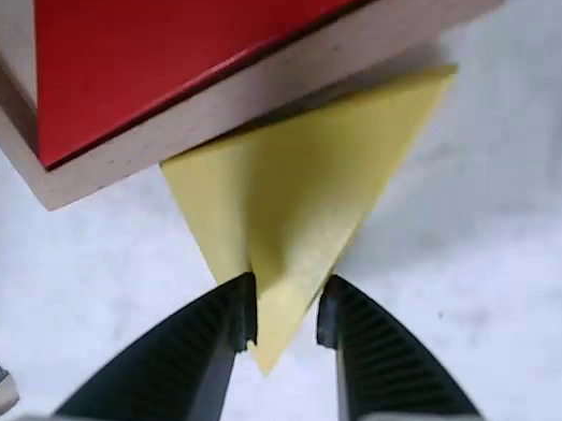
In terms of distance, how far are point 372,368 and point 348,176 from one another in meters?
0.039

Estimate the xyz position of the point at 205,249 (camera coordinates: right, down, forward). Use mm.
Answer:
(-20, 10, 128)

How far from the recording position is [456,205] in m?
0.110

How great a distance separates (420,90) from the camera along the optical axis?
0.090 meters

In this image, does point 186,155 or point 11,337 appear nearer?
point 186,155

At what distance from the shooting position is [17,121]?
12.5 centimetres

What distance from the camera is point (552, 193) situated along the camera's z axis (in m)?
0.102

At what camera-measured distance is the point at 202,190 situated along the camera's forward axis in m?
0.119

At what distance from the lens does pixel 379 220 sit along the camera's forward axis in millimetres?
117

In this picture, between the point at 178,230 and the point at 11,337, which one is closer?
the point at 178,230

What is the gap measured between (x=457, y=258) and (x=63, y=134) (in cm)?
10.1

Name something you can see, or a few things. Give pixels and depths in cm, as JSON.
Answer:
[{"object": "yellow triangle", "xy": [301, 185], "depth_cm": 10.9}, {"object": "wooden tray", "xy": [246, 92], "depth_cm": 10.1}]

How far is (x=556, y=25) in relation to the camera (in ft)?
0.283

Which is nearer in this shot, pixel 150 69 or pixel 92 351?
pixel 150 69

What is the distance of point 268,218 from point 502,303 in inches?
2.40

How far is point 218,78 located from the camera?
105mm

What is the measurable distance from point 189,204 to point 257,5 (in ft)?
0.169

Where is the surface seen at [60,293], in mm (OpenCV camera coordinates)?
(-77, 29, 169)
